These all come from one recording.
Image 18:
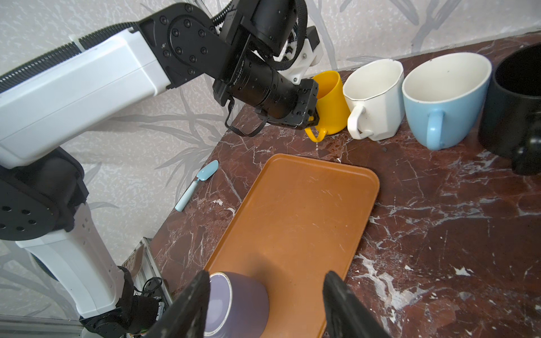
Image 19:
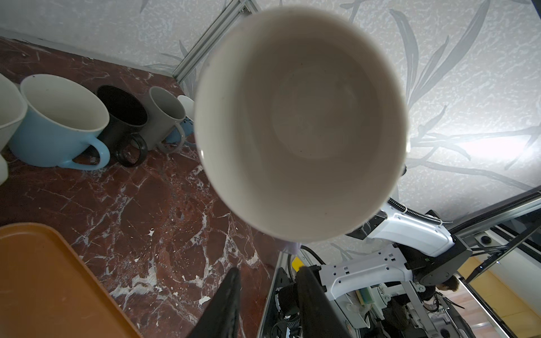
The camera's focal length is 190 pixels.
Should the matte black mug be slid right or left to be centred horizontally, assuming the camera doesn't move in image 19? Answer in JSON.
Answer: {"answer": "right"}
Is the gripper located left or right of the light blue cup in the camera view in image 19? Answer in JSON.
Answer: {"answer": "right"}
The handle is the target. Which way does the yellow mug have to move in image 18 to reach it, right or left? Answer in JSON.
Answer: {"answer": "right"}
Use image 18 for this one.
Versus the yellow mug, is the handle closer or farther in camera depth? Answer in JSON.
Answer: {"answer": "closer"}
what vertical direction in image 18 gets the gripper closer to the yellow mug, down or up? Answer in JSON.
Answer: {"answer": "up"}
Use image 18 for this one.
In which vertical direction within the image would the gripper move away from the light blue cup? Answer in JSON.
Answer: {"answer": "down"}
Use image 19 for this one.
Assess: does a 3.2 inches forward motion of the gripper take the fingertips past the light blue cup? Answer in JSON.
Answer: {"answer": false}
